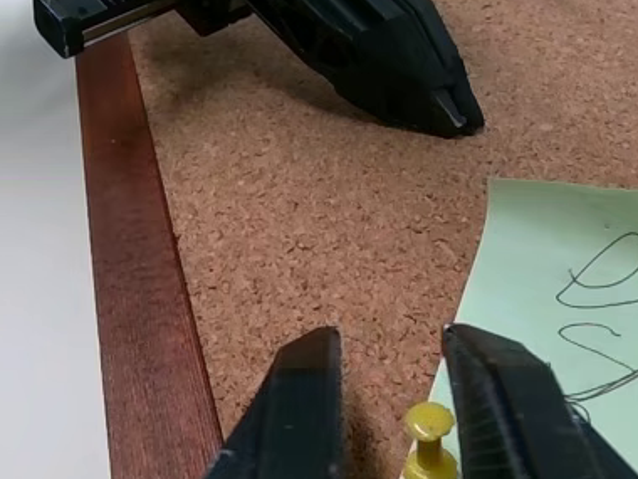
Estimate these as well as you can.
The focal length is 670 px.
Which has the lower depth value, the surface at 242,452 or the surface at 81,321?
[1] the surface at 242,452 [2] the surface at 81,321
1
Work out how far the surface at 202,157 is from the camera's viewpoint.
[1] 5 centimetres [2] 9 centimetres [3] 17 centimetres [4] 32 centimetres
3
in the picture how much farther away the surface at 546,94 is than the surface at 635,278
[1] 6 centimetres [2] 9 centimetres
1
